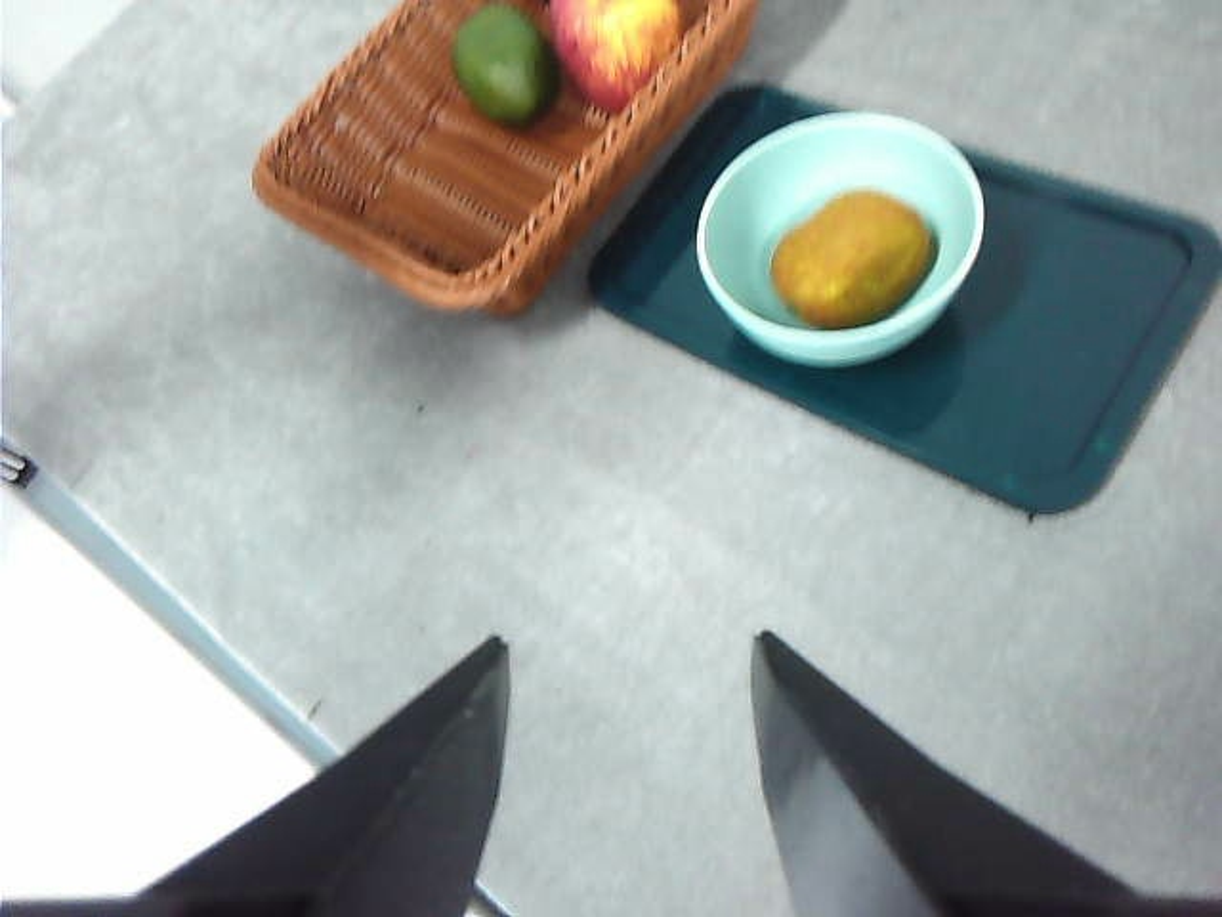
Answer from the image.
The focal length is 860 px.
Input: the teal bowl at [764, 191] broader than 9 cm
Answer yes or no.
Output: Yes
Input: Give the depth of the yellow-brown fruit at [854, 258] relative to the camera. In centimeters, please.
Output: 37.5
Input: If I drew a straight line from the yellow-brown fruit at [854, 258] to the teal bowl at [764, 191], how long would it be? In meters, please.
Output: 0.065
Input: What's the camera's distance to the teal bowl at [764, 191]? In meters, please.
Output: 0.414
